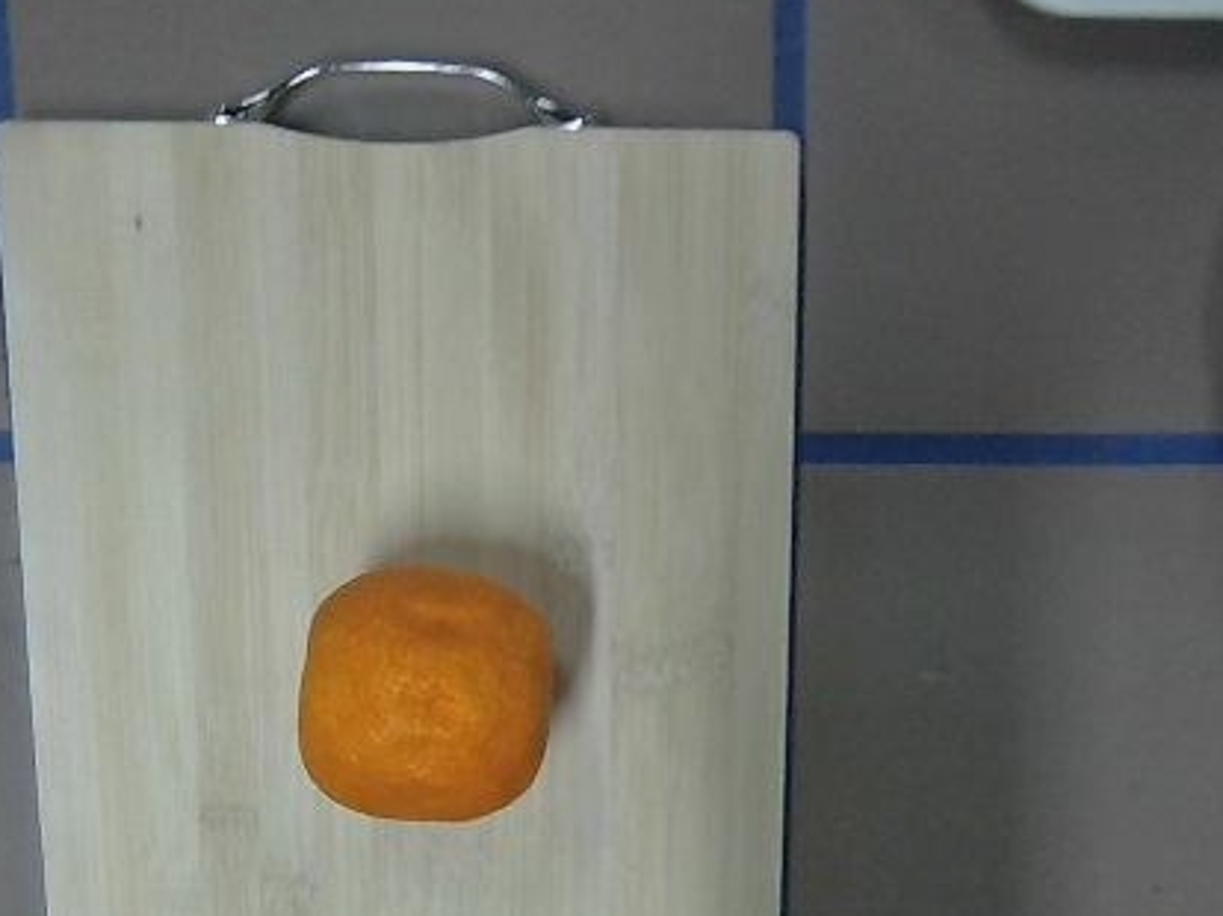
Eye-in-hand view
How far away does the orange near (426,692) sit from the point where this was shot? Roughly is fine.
The depth is 35 cm.
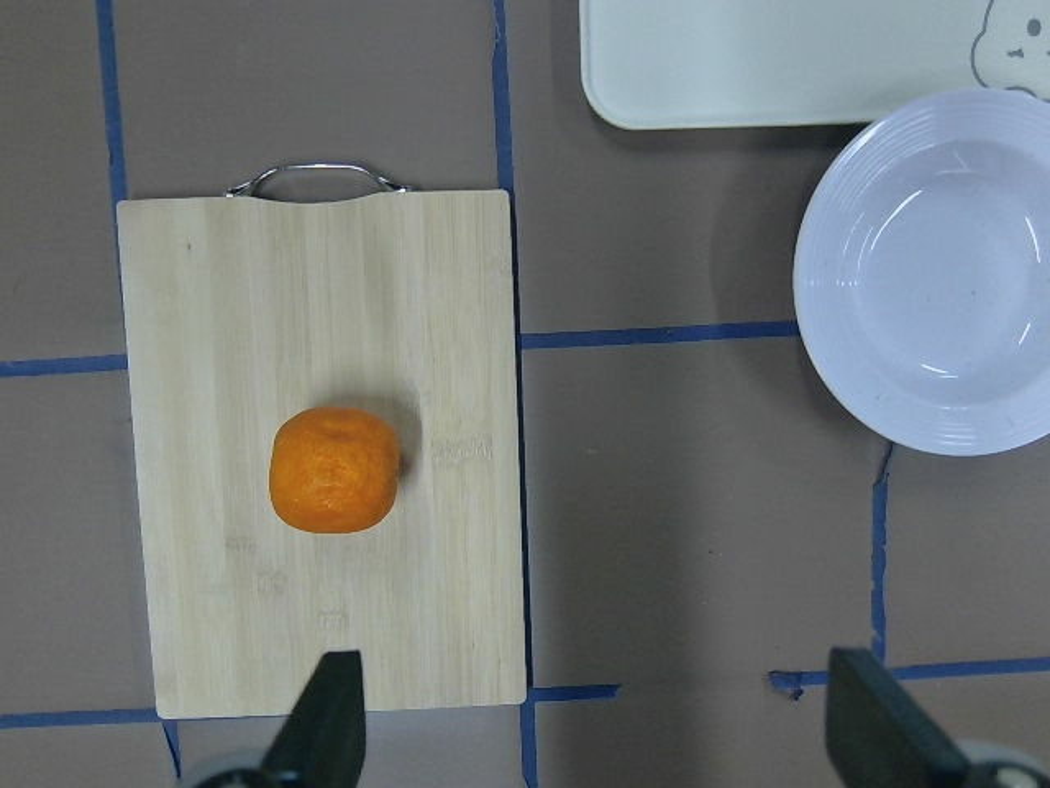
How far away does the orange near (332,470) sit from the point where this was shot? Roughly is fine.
The depth is 43 cm.
